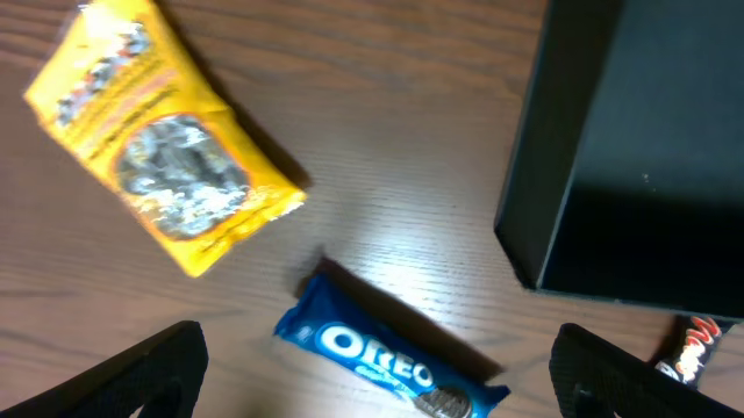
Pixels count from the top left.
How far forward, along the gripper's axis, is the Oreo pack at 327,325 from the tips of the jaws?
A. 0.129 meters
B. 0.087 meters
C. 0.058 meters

A.

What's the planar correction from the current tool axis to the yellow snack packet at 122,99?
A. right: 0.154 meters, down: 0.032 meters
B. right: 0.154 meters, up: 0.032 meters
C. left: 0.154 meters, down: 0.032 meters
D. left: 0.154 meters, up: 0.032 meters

D.

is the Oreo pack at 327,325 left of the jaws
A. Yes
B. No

A.

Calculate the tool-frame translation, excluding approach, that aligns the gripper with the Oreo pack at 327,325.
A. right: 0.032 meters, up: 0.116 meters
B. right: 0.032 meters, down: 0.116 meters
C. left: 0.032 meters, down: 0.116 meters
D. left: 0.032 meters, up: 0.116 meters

C.

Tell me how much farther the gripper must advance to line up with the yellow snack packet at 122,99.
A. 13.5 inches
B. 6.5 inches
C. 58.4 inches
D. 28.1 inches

B.

